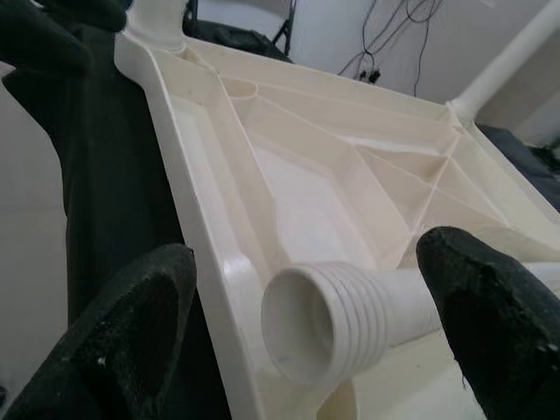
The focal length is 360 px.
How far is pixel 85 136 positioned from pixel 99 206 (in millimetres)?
66

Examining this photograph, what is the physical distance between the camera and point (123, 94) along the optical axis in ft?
0.97

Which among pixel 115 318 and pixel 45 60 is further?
pixel 45 60

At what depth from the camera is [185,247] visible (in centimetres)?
10.1

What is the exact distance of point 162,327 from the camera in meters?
0.08

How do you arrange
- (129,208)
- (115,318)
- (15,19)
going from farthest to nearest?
(129,208) > (15,19) > (115,318)

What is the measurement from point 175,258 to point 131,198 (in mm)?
161

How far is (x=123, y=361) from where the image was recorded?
63 millimetres

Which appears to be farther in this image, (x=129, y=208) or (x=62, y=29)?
(x=129, y=208)

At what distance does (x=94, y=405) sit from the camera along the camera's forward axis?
0.06 metres

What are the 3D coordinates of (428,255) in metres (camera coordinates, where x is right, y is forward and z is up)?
(0.040, 0.094, -0.013)

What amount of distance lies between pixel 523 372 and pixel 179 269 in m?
0.07

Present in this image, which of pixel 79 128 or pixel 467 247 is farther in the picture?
pixel 79 128

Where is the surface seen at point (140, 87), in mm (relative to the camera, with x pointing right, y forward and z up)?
(-120, 306, 104)

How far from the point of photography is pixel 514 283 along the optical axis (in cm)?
6.6

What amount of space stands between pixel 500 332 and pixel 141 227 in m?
0.20

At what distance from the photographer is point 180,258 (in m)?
0.09

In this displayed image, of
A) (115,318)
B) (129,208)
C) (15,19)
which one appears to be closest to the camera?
(115,318)

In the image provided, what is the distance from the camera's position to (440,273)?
8.8 centimetres

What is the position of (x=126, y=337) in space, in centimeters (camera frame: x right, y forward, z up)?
(-2.8, 6.4, -2.4)

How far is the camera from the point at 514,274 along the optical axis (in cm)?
6.8

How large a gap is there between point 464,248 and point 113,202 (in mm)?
209

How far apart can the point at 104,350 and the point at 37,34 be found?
137 millimetres
